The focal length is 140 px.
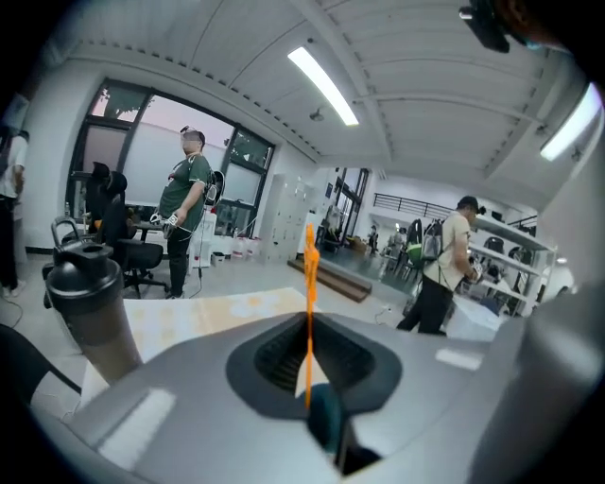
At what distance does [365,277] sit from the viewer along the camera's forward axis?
9.485ft

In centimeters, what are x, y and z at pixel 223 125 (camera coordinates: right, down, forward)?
(-152.0, -215.2, 197.6)

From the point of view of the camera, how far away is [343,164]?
3147mm

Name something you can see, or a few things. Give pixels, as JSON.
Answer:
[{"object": "star stick", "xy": [308, 285]}]

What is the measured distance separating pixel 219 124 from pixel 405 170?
366.9 centimetres

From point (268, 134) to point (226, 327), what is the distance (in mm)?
3327

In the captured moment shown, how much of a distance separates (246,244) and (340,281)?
1.935 metres

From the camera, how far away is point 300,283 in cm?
244.5

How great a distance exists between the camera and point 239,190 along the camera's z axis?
2654 mm

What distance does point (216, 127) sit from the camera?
189.5 cm

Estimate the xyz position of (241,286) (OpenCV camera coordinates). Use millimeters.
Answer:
(-884, 618, 1809)

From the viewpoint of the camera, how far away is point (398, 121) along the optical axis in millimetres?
1554

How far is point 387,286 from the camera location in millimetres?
2630

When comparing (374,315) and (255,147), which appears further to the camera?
(255,147)

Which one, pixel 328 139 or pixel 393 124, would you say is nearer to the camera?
pixel 393 124

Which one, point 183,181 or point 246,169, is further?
point 246,169

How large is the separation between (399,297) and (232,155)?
14.133ft

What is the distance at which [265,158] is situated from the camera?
2.838 meters
